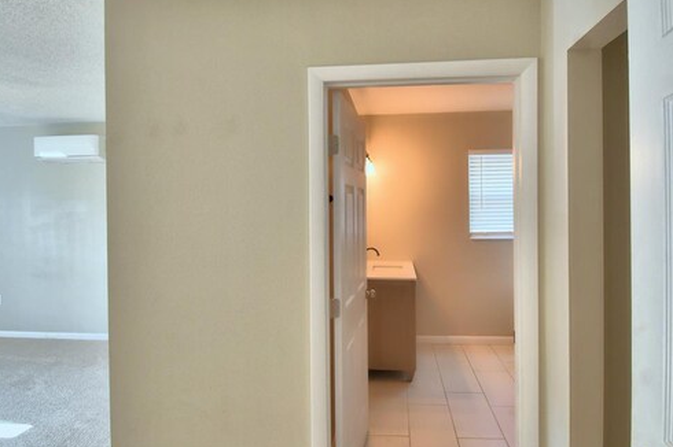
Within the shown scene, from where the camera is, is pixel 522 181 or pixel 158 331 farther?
pixel 158 331

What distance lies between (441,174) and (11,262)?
535 cm

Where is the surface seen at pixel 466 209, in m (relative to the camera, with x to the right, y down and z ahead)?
(1.47, -0.17, 3.78)

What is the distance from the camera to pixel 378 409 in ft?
8.64

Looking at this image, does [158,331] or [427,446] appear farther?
[427,446]

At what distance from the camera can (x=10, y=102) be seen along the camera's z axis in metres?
3.50

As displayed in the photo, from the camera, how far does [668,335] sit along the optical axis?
0.57 meters

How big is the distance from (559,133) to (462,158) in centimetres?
268

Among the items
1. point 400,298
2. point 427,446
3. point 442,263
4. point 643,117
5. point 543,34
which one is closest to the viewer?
point 643,117

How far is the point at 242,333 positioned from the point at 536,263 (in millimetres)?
1276

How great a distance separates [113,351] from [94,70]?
6.88 ft

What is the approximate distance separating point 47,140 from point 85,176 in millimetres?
520

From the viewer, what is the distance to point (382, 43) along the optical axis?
143cm

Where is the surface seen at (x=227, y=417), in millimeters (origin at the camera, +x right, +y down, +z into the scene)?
(-468, 849, 1616)

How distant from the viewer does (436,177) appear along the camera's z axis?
12.6 feet

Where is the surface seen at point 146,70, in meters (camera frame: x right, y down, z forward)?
(-0.84, -0.69, 1.61)

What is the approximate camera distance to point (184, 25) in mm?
1572

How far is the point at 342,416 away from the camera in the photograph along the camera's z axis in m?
1.66

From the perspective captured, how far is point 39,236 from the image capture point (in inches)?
181

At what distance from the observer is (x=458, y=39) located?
4.51 feet

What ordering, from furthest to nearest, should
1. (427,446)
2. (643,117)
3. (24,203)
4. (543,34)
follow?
(24,203)
(427,446)
(543,34)
(643,117)

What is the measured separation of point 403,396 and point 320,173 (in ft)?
7.03

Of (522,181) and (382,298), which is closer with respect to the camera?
(522,181)
